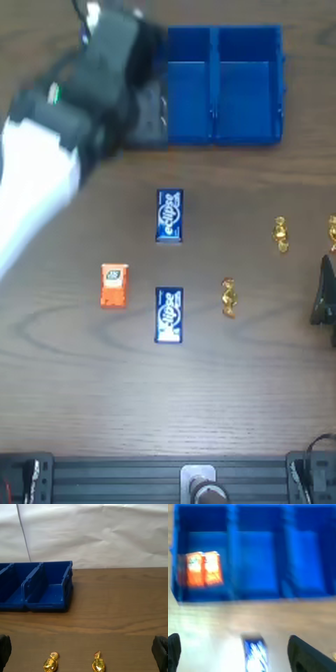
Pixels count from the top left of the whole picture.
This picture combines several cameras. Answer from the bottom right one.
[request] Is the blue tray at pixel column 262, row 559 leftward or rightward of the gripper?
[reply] right
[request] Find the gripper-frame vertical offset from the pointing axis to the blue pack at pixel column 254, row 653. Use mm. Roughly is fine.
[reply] down: 149
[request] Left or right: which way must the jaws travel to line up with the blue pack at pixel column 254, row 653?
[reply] right
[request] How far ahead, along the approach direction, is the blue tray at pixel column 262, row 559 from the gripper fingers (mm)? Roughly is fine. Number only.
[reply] 257
